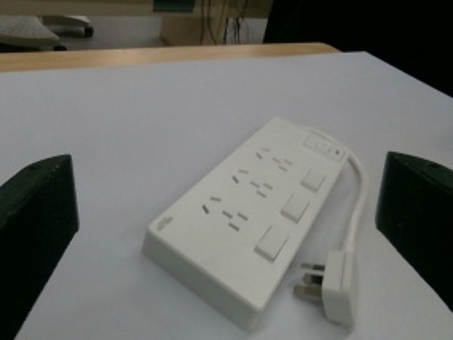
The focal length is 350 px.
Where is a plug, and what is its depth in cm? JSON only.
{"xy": [327, 284], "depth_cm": 20.7}
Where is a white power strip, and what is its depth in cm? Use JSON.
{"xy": [224, 240], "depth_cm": 22.5}
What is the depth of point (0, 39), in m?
1.62
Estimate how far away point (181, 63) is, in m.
0.50
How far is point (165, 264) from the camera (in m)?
0.22
